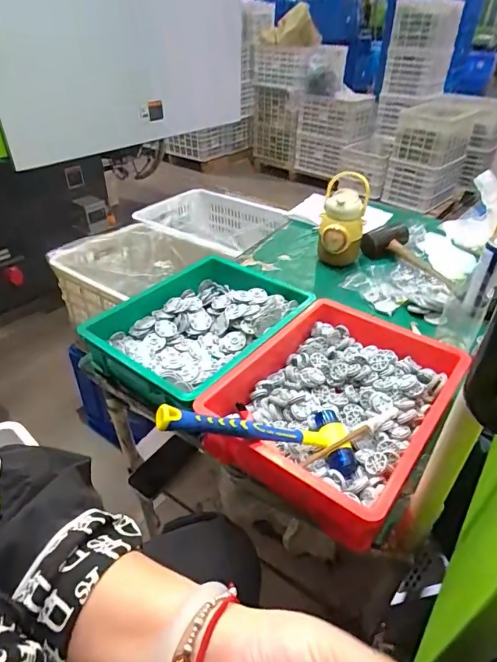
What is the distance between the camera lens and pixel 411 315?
880 mm

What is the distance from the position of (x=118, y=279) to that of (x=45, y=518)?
117.0 cm

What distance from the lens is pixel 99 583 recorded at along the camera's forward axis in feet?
0.807

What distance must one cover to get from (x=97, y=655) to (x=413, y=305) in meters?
0.817

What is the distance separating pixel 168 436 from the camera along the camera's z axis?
3.024 ft

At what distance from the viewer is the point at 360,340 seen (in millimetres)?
744

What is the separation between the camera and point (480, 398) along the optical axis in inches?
9.47

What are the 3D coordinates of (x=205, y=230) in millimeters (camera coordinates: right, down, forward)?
(-171, -405, 1679)

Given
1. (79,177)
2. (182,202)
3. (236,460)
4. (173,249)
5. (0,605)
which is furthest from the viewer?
(79,177)

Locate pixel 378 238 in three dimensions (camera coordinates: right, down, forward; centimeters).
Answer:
(32.7, -23.4, 105.5)

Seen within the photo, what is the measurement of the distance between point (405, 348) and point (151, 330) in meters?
0.450

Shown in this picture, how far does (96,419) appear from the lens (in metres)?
1.643

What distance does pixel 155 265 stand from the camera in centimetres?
137.9

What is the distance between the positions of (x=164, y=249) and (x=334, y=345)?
2.637 feet

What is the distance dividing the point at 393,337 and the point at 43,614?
2.070 feet

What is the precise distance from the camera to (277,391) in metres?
0.658

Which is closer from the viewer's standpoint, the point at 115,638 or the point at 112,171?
the point at 115,638

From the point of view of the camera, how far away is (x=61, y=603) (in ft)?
0.799

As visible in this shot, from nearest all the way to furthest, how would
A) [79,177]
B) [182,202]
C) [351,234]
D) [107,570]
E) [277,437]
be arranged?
[107,570], [277,437], [351,234], [182,202], [79,177]

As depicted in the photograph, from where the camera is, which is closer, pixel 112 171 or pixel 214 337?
pixel 214 337

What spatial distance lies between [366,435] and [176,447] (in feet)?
1.534

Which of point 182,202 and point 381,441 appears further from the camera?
point 182,202

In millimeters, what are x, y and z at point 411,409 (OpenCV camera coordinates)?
(236, 114, 608)
